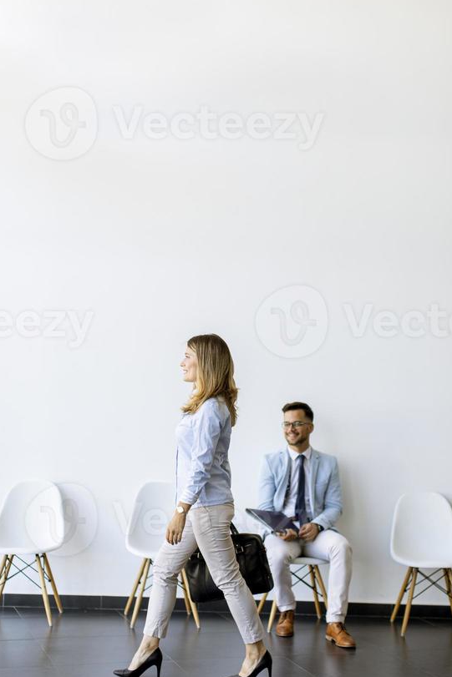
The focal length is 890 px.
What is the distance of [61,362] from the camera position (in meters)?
5.94

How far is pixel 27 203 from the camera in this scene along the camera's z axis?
19.6ft

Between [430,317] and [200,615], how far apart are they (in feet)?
8.09

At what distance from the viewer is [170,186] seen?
5.98 m

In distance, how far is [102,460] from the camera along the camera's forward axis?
19.3ft

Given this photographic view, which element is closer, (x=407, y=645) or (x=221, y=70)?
(x=407, y=645)

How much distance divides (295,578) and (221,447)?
2.24 metres

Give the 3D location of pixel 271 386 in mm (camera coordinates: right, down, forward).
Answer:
(301, 323, 5911)

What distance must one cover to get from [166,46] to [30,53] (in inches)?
36.9

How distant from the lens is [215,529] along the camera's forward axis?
386 cm

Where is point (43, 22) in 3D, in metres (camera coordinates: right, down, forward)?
(-1.25, -2.16, 6.04)

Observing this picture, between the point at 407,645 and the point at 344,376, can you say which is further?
the point at 344,376

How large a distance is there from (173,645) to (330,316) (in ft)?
7.68

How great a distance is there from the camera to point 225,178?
5.98m

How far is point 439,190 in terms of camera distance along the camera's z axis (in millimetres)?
5977

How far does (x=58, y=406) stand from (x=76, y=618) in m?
1.37

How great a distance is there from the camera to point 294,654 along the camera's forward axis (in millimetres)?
4672

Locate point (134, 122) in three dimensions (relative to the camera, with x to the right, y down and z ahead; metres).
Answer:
(-0.62, -1.47, 6.00)

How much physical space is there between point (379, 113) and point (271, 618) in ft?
11.0

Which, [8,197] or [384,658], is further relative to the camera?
[8,197]

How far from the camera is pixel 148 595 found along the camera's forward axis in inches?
229
